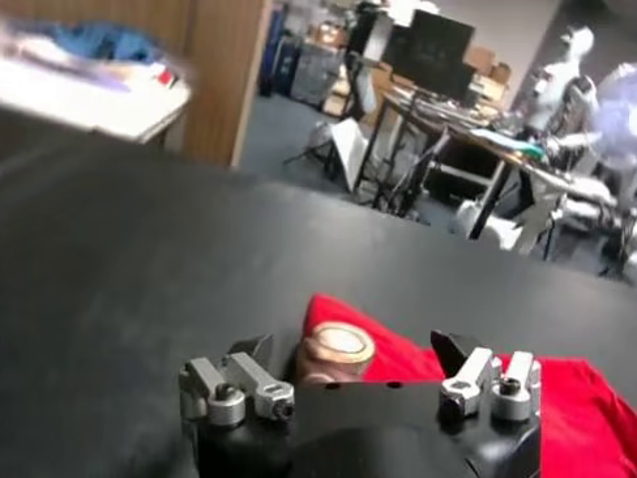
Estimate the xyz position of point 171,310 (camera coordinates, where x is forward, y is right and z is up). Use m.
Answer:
(0.308, -0.104, -0.050)

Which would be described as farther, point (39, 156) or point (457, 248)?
point (457, 248)

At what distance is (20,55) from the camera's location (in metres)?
0.741

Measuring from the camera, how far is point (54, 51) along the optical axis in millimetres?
740

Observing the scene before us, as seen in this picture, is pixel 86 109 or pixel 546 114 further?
pixel 546 114

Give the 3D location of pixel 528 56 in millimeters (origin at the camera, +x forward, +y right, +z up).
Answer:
(5886, 2957, 2563)

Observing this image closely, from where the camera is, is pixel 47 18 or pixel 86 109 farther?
pixel 47 18

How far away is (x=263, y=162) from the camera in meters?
3.248

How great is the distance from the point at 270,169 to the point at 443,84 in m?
1.491

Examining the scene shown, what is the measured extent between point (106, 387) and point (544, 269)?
602 millimetres

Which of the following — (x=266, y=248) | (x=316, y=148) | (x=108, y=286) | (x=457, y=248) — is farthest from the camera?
(x=316, y=148)

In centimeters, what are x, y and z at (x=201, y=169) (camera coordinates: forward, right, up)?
(55.4, -14.8, 8.9)

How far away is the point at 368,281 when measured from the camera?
1.432 feet

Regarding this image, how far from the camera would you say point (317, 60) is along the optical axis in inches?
226.03

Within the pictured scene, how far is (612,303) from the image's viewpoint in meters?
0.594

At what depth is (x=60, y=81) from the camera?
2.339 ft

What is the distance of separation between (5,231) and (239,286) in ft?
0.580

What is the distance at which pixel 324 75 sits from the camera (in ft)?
18.961

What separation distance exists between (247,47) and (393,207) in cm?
183.4

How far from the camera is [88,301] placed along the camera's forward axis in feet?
0.956

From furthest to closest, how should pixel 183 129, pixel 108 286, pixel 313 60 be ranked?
pixel 313 60
pixel 183 129
pixel 108 286

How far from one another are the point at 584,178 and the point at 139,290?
182.1cm

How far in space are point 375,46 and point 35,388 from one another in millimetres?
2983
